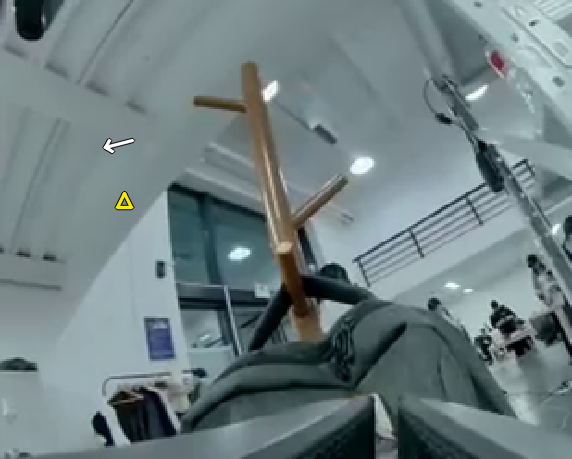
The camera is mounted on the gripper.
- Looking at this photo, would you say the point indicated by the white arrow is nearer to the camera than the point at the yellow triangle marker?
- Yes
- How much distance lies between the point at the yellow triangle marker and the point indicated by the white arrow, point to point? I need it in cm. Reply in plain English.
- approx 43 centimeters
